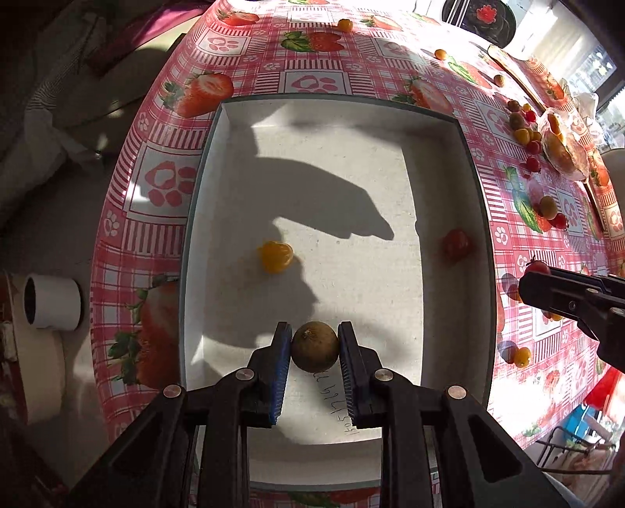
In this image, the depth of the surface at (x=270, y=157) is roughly 0.184 metres.
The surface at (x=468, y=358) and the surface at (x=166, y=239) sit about 0.260 metres from each other.
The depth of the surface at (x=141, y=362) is 0.139 metres.
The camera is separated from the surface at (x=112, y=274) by 0.128 metres.
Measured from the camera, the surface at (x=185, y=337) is 0.132 metres away.
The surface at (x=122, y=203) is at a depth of 0.136 metres.
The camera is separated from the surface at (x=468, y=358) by 0.155 metres.
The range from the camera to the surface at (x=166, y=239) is 0.166 metres.
